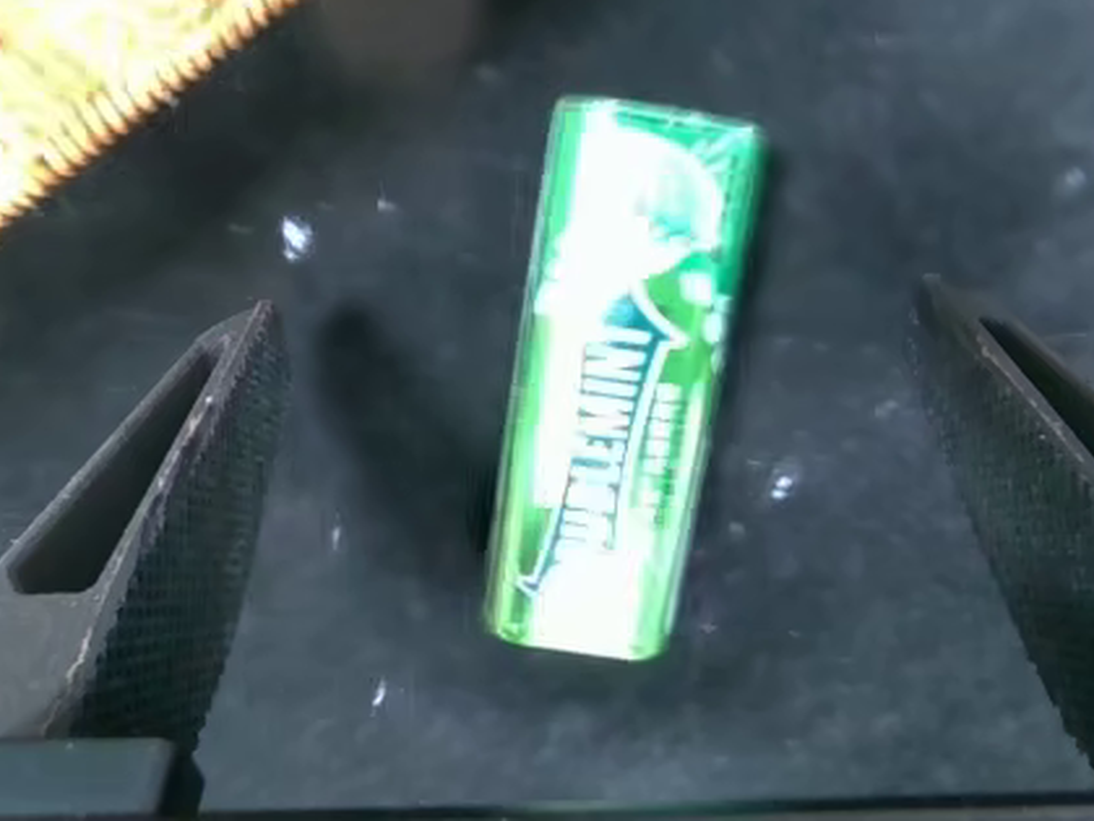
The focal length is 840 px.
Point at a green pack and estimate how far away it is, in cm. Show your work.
Pixel: (631, 379)
Opposite edges: (578, 652), (663, 108)
Span in the image = √((663 − 578)² + (652 − 108)²) = 551 px
Real span ≈ 8.0 cm
Distance from the camera = focal length × real span ÷ span in the image = 840 × 8.0 ÷ 551 = 12.2 cm
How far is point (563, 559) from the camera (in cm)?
12.5
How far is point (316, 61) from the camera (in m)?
0.132
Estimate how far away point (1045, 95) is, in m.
0.130
